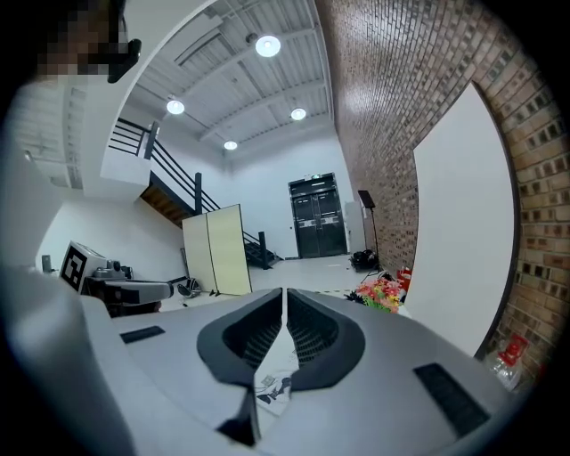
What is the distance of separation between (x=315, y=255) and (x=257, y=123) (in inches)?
243.38

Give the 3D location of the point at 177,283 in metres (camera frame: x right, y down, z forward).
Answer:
(-3.317, 1.830, 3.310)

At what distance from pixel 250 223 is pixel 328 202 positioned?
3.508 meters

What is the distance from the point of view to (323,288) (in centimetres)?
239.1

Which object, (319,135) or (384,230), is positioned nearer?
(384,230)

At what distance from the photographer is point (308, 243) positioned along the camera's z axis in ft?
17.643

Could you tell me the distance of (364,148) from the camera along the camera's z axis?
7.741ft

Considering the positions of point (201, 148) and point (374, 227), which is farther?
point (201, 148)

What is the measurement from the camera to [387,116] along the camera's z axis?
1.153 m

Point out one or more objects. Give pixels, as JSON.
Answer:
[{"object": "book", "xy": [272, 388]}]

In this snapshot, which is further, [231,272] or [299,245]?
[299,245]

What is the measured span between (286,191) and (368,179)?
346.8cm

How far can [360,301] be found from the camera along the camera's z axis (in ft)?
4.963

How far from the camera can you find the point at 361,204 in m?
3.748

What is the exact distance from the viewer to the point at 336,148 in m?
4.935

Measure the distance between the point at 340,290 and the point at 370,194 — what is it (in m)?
2.163

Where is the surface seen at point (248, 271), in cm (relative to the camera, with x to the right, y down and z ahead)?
(-69.1, 87.8, 240.7)

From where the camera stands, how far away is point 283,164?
5.625 meters
